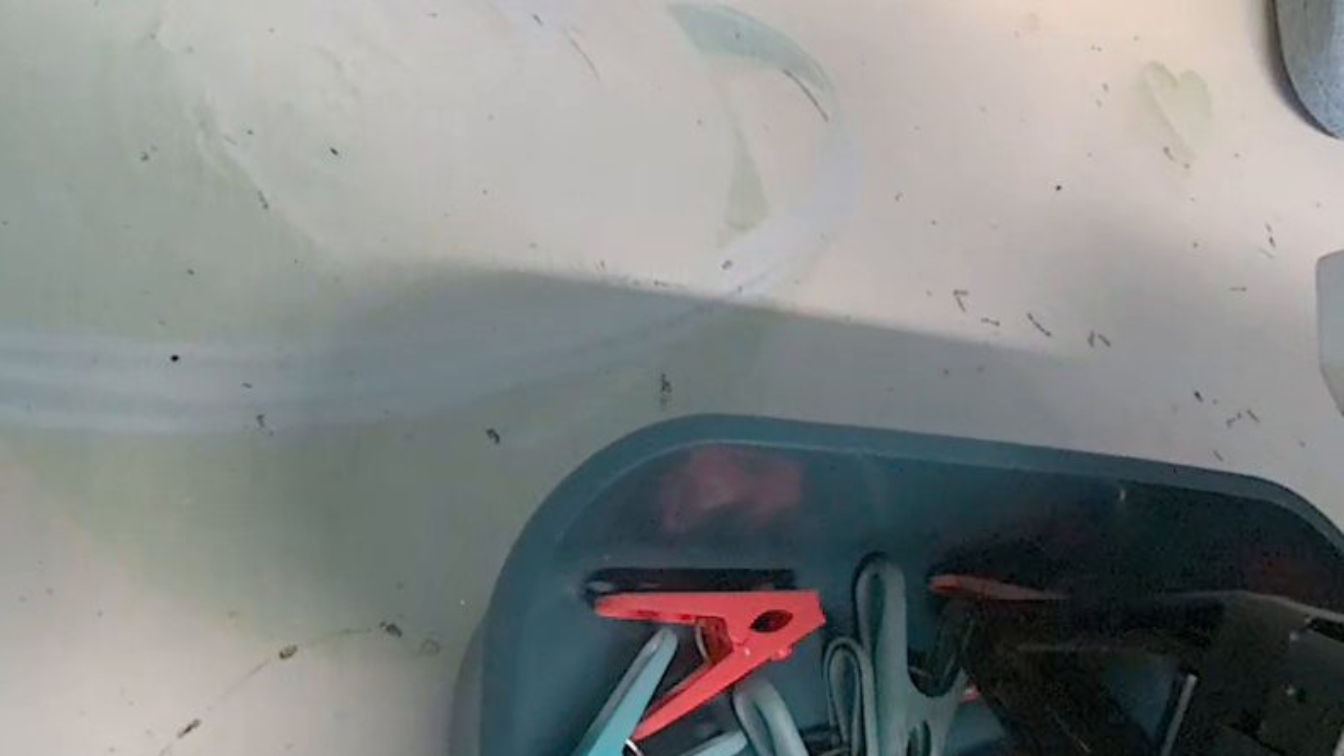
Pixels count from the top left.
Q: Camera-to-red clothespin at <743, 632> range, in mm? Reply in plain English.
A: The z-distance from the camera to the red clothespin at <743, 632> is 266 millimeters.
